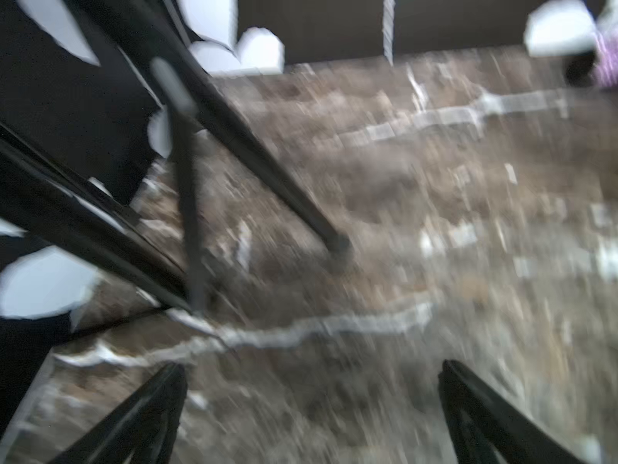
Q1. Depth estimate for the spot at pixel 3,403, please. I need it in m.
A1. 0.186 m.

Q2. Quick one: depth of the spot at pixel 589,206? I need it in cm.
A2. 18.9 cm.

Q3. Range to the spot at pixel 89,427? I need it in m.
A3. 0.175 m.

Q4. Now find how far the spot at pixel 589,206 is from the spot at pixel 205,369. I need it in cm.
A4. 29.7 cm.

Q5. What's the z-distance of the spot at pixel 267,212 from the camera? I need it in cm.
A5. 23.5 cm.

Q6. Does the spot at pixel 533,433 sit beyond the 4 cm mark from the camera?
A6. Yes.

